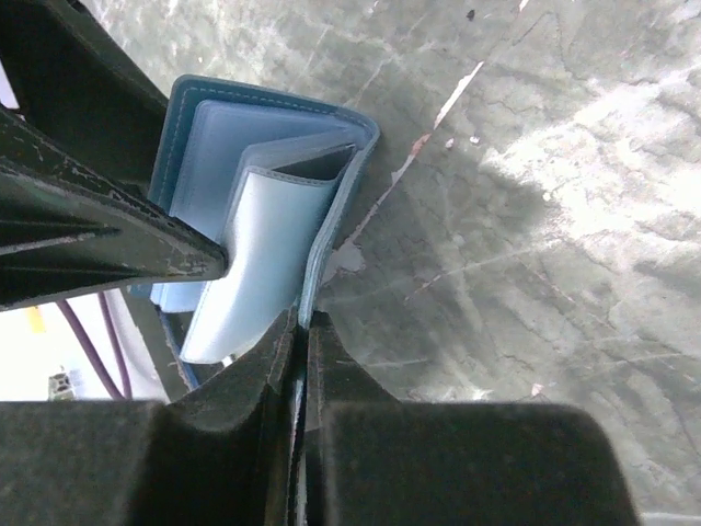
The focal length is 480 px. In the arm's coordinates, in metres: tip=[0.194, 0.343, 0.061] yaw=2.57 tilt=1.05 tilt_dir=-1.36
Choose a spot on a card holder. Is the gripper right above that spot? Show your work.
Card holder: pixel (264, 153)
Spot straight below the gripper: (406, 293)
Error right in the image ~ -0.016 m
Error up in the image ~ 0.051 m
Image right, in the arm's axes = (cos(yaw), sin(yaw)) = (cos(2.57), sin(2.57)) = (-0.841, 0.541)
Image up, in the arm's axes = (-sin(yaw), cos(yaw)) = (-0.541, -0.841)
Move = error right * image right + error up * image up = -0.016 * (-0.841, 0.541) + 0.051 * (-0.541, -0.841) = (-0.014, -0.052) m
New position = tip + move = (0.194, 0.343) + (-0.014, -0.052) = (0.180, 0.291) m
Length of the move = sqrt((-0.014)**2 + (-0.052)**2) = 0.054 m
Lined up (within 0.02 m)? 0.054 >= 0.02, so no
